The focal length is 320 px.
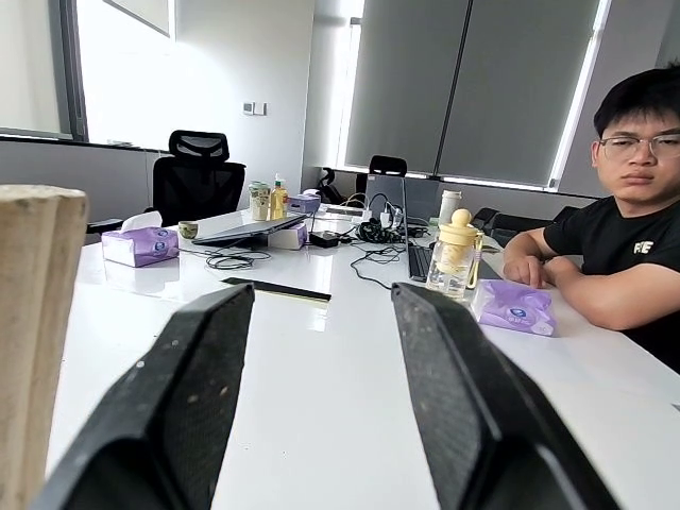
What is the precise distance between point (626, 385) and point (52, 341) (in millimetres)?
600

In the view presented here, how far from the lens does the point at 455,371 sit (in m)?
0.06

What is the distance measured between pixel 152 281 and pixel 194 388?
61.8 cm

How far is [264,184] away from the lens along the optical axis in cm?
123.4

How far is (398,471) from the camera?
273mm

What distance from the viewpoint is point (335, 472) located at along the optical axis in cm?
26.7

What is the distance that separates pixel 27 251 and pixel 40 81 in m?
2.11

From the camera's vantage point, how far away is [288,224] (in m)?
0.91

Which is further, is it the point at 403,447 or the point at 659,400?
the point at 659,400

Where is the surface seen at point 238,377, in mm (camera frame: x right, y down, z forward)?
(-26, 29, 89)

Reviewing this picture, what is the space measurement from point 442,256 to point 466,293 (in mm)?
97

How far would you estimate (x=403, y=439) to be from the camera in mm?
307

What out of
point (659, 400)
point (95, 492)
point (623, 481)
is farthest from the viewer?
point (659, 400)

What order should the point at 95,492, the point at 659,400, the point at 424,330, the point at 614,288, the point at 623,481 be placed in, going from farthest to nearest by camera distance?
the point at 614,288
the point at 659,400
the point at 623,481
the point at 424,330
the point at 95,492

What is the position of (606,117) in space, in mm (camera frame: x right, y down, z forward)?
(568, -321, 661)

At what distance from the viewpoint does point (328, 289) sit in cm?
65.3

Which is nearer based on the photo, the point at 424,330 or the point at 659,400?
the point at 424,330

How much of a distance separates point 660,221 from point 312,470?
0.83 metres

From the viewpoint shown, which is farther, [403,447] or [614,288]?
[614,288]

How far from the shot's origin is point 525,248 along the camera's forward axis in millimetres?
965

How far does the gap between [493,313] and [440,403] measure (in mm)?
561

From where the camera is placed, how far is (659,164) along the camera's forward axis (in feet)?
1.95

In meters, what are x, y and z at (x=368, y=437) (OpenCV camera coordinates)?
(0.035, 0.155, 0.305)
